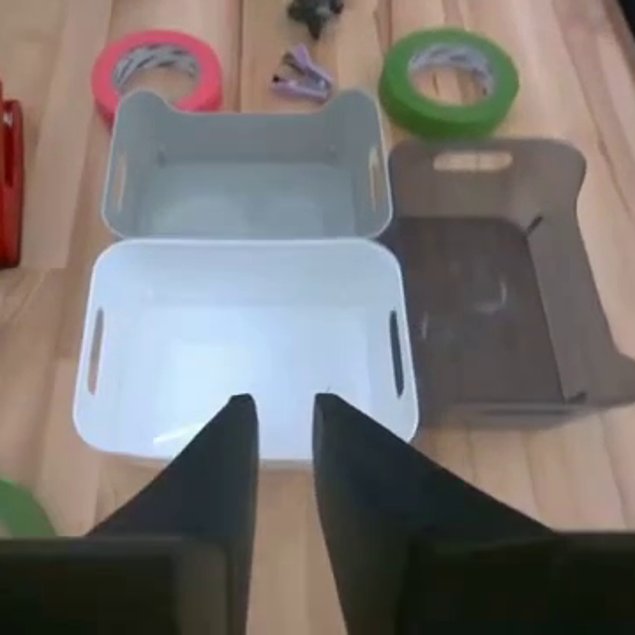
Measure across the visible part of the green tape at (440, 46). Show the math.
True size ≈ 12.2 cm
Opposite edges: (380, 82), (517, 82)
Apparent size = 517 − 380 = 137 px
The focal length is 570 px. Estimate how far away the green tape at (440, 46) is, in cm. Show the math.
Depth = focal length × true size / apparent size = 570 × 12.2 / 137 = 50.8 cm
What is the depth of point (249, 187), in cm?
48.3
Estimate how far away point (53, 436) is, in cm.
39.9
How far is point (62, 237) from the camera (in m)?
0.470
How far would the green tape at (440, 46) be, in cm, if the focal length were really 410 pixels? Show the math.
Depth = focal length × true size / apparent size = 410 × 12.2 / 137 = 36.5 cm
